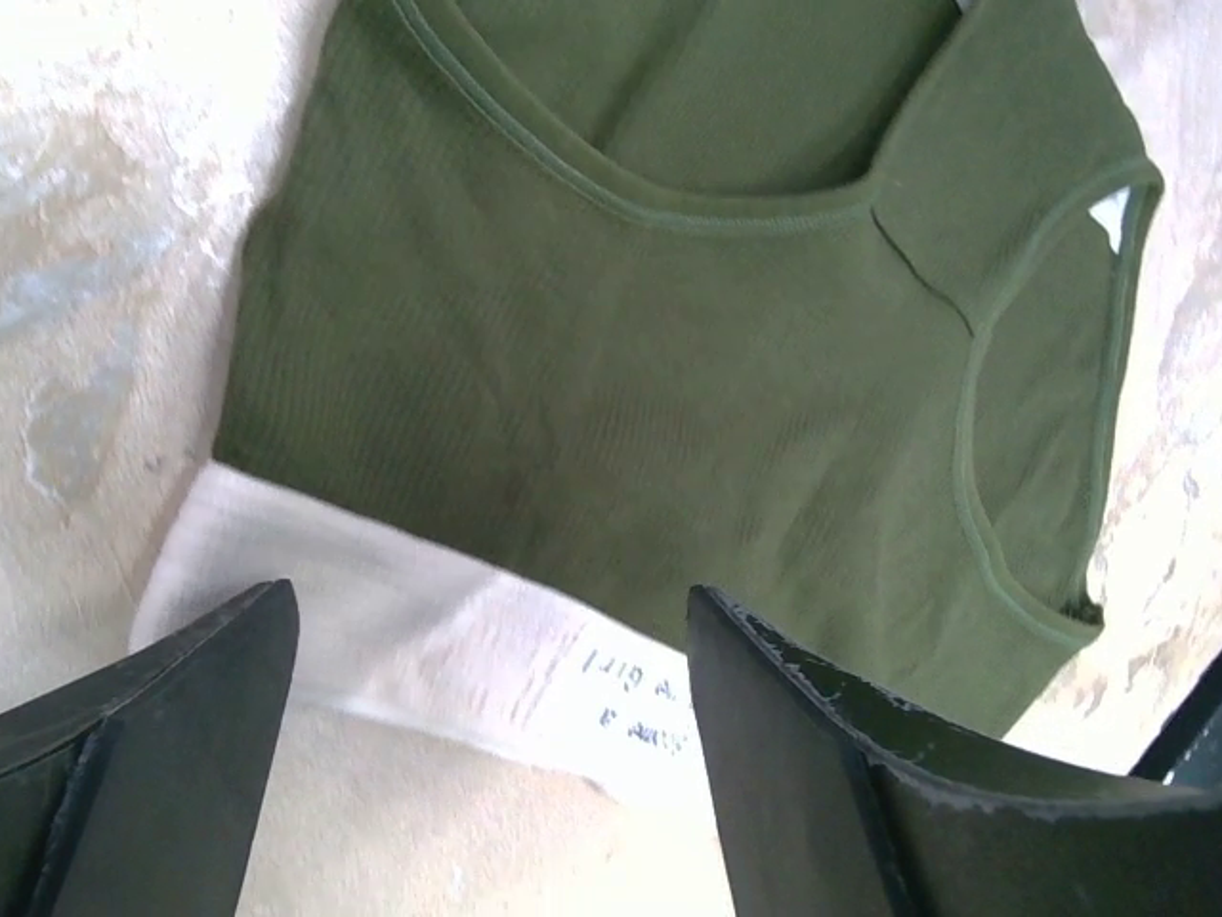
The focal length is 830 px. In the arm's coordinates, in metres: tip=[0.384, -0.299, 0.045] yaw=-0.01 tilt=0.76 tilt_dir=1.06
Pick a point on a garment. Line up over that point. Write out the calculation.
Garment: at (684, 310)
Going straight down, the gripper lands at: (436, 553)
Error right in the picture ≈ 0.060 m
Error up in the picture ≈ 0.051 m
Picture right, in the arm's axes = (cos(yaw), sin(yaw)) = (cos(-0.01), sin(-0.01)) = (1.000, -0.010)
Picture up, in the arm's axes = (-sin(yaw), cos(yaw)) = (0.010, 1.000)
Move = error right × picture right + error up × picture up = 0.060 × (1.000, -0.010) + 0.051 × (0.010, 1.000) = (0.061, 0.050) m
Goal = tip + move = (0.384, -0.299) + (0.061, 0.050) = (0.445, -0.249) m
Distance to move = √(0.061² + 0.050²) = 0.079 m
Lined up before the move (within 0.02 m)? 0.079 ≥ 0.02, so no
